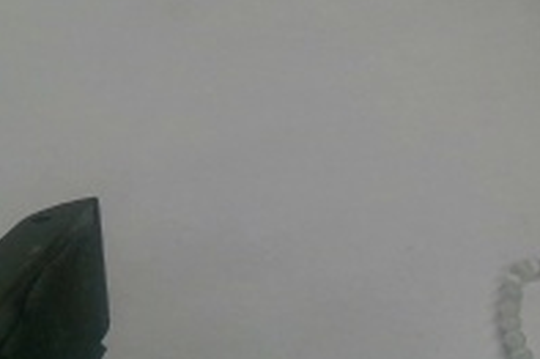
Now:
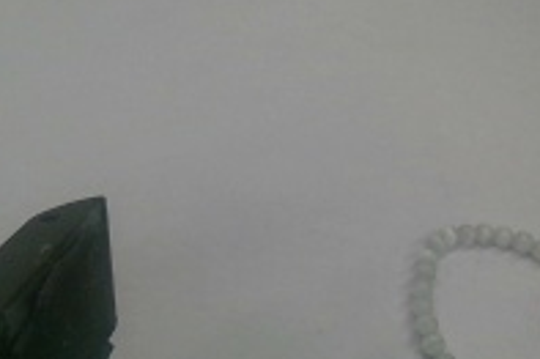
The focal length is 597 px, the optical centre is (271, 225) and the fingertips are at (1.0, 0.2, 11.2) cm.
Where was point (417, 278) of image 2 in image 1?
[505, 298]
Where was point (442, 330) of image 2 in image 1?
[530, 344]
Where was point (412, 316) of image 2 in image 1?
[501, 331]
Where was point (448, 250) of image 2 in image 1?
[529, 279]
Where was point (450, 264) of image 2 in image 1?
[532, 291]
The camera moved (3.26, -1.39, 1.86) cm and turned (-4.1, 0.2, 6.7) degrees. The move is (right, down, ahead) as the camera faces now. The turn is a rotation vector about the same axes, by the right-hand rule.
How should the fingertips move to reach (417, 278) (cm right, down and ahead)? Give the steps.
Match in image 1: (505, 298)
Lens distortion: small
With the camera's turn undone = (505, 298) rotated by (4.1, -0.2, -6.7) degrees = (506, 228)
Parallax in x = 506 − 417 = 89 px
Pixels from centre = 506 − 271 = 235 px
Depth = (focal length × move right − pixels from centre × move ahead) / parallax = (597 × 3.26 − 235 × 1.86) / 89 = (1946.22 − 437.1) / 89 = 1509.12 / 89 = 17.0 cm
Right of the camera = (x − centre x) × depth / focal length = (417 − 271) × 17.0 / 597 = 4.2 cm
Down from the camera = (y − centre y) × depth / focal length = (278 − 225) × 17.0 / 597 = 1.5 cm
From the fingertips = (right, down, depth) − fingertips = (4.2, 1.5, 17.0) − (1.0, 0.2, 11.2) = (3.2, 1.3, 5.8) cm
If I closed now, would that point be between the fingertips? no
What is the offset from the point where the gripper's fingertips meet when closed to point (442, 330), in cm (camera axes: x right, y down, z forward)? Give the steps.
Match in image 1: (530, 344)
Lens distortion: small
With the camera's turn undone = (530, 344) rotated by (4.1, -0.2, -6.7) degrees = (535, 270)
Parallax in x = 535 − 442 = 93 px
Pixels from centre = 535 − 271 = 264 px
Depth = (focal length × move right − pixels from centre × move ahead) / parallax = (597 × 3.26 − 264 × 1.86) / 93 = (1946.22 − 491.04) / 93 = 1455.18 / 93 = 15.6 cm
Right of the camera = (x − centre x) × depth / focal length = (442 − 271) × 15.6 / 597 = 4.5 cm
Down from the camera = (y − centre y) × depth / focal length = (330 − 225) × 15.6 / 597 = 2.7 cm
From the fingertips = (right, down, depth) − fingertips = (4.5, 2.7, 15.6) − (1.0, 0.2, 11.2) = (3.5, 2.5, 4.4) cm
If I closed now, would that point be between the fingertips? no
